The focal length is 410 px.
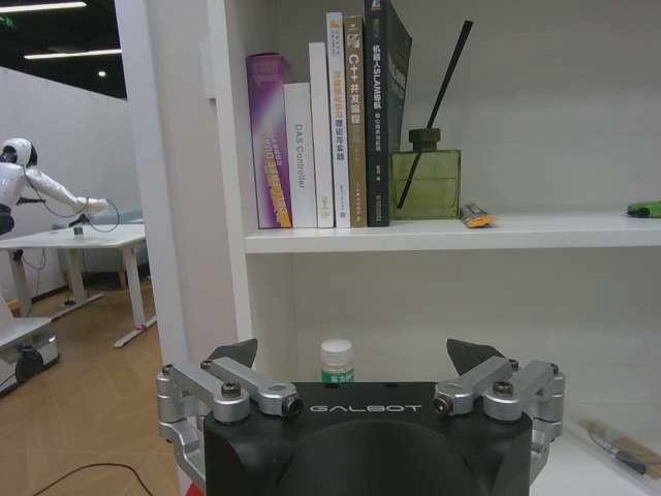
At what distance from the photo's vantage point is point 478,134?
62.7 cm

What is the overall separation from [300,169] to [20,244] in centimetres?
322.2

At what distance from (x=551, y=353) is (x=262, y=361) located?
1.617 feet

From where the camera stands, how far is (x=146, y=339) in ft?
9.52

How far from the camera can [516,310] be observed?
0.68m

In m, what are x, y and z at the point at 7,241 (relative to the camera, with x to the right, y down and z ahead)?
(-2.332, -0.093, 2.899)

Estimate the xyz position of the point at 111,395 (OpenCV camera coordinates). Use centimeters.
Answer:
(-120.4, 76.9, 220.1)

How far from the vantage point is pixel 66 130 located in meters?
4.04

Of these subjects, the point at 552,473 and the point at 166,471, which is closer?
the point at 552,473

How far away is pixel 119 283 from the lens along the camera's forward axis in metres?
4.22

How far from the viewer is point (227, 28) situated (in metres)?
0.41

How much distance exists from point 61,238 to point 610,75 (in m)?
3.47

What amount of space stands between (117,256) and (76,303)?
607 mm

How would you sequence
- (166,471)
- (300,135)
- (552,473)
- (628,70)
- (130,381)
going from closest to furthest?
(300,135)
(552,473)
(628,70)
(166,471)
(130,381)

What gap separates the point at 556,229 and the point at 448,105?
0.29 metres

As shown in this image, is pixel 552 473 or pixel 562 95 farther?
pixel 562 95

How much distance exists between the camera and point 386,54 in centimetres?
44.8

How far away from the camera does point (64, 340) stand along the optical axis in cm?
293.7

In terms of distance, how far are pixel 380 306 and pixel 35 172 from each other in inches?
104.03

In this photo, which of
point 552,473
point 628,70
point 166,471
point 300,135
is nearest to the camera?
point 300,135

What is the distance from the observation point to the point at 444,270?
0.68m

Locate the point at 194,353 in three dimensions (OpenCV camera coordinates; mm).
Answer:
(-261, 190, 771)

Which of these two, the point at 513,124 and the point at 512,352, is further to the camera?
the point at 512,352
